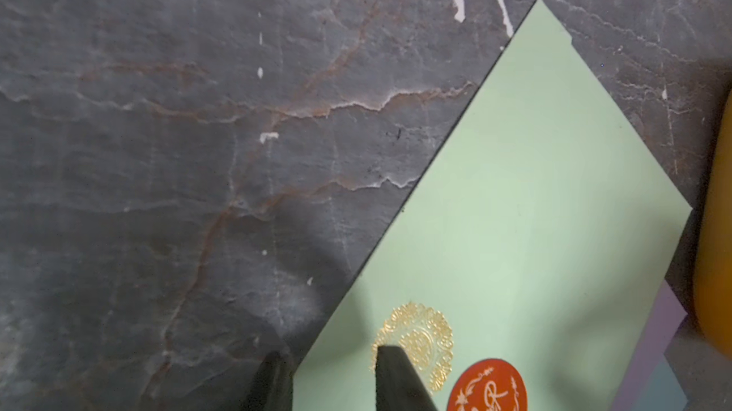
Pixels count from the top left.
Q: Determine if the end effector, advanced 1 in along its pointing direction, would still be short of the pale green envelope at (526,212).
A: Yes.
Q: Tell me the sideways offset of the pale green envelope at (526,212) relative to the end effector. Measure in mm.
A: right 66
